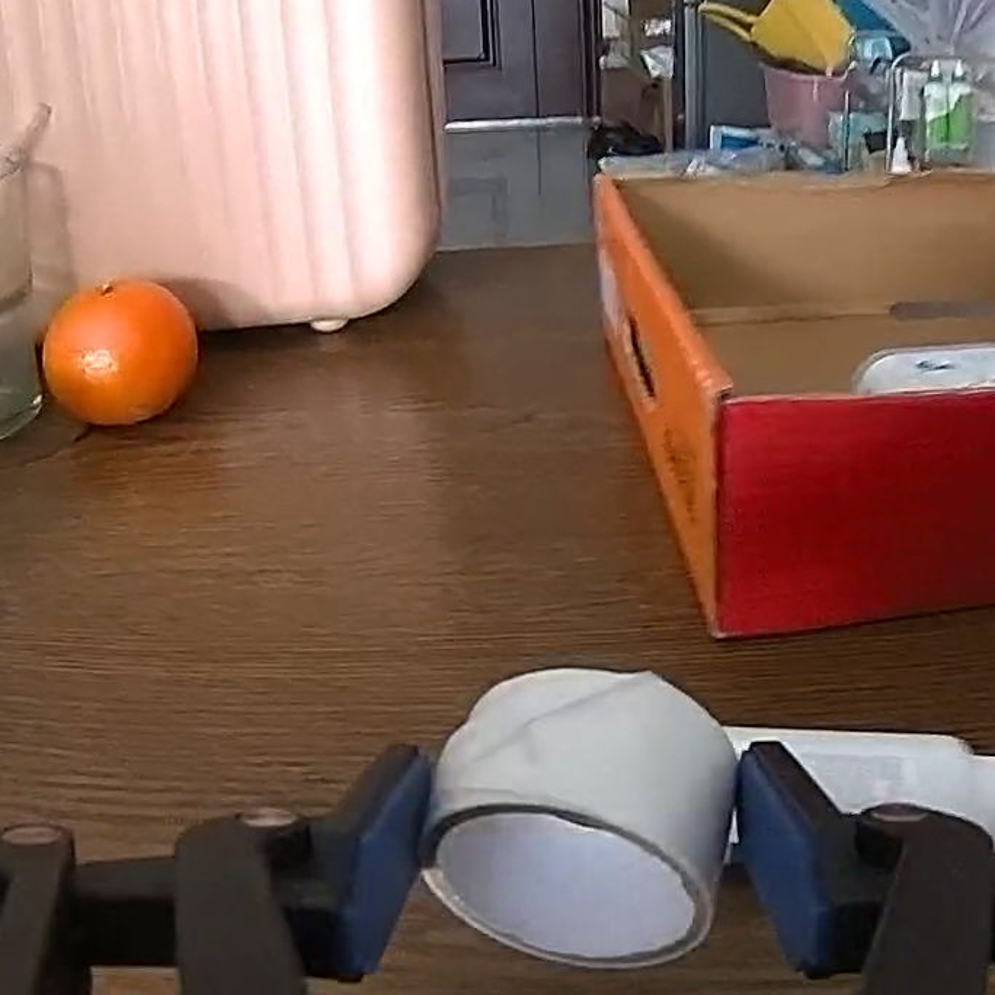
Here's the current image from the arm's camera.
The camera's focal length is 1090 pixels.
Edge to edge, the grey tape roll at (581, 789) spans 38 millimeters.
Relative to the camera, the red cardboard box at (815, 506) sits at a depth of 264 millimeters.
